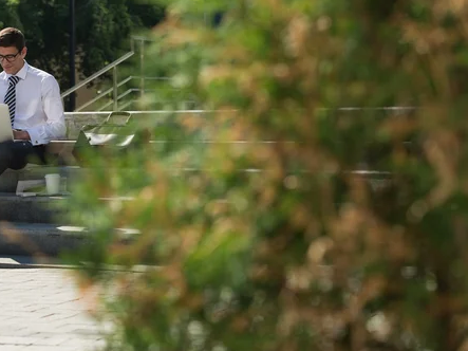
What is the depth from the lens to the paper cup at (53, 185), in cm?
971.9
